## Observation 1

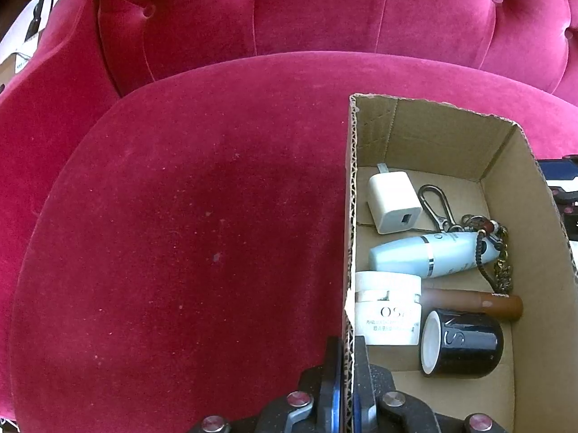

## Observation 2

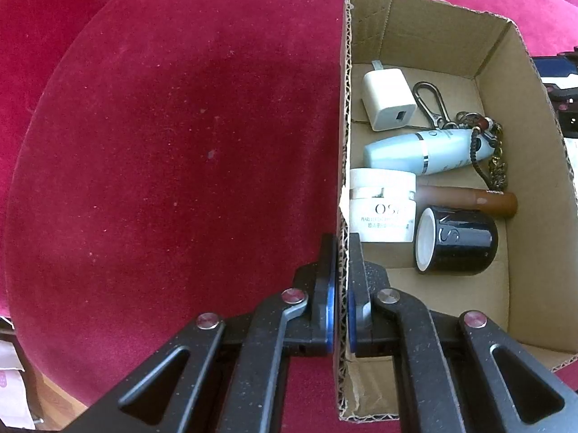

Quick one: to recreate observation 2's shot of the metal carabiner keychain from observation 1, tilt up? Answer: no
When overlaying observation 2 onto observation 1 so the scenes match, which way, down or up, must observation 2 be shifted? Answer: down
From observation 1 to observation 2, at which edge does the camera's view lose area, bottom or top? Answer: top
